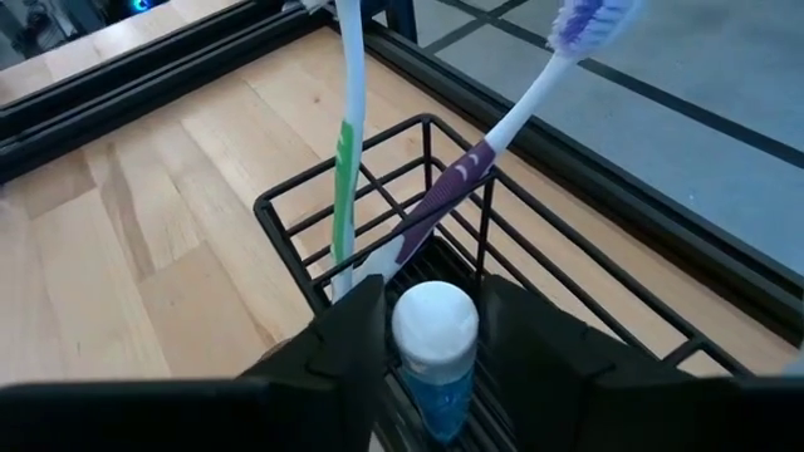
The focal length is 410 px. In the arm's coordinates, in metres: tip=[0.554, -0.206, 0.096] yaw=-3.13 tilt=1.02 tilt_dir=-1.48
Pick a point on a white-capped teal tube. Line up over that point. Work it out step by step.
White-capped teal tube: pixel (434, 358)
Spot straight below the gripper: (439, 292)
Offset right in the picture ≈ -0.002 m
Offset up in the picture ≈ -0.016 m
Picture right, in the arm's axes = (cos(yaw), sin(yaw)) = (cos(-3.13), sin(-3.13)) = (-1.000, -0.012)
Picture up, in the arm's axes = (-sin(yaw), cos(yaw)) = (0.012, -1.000)
Move = offset right * picture right + offset up * picture up = -0.002 * (-1.000, -0.012) + (-0.016) * (0.012, -1.000) = (0.002, 0.016) m
Goal = tip + move = (0.554, -0.206) + (0.002, 0.016) = (0.556, -0.190) m
Distance to move = sqrt(0.002^2 + 0.016^2) = 0.016 m
Lined up before moving (within 0.02 m)? 0.016 < 0.02, so yes
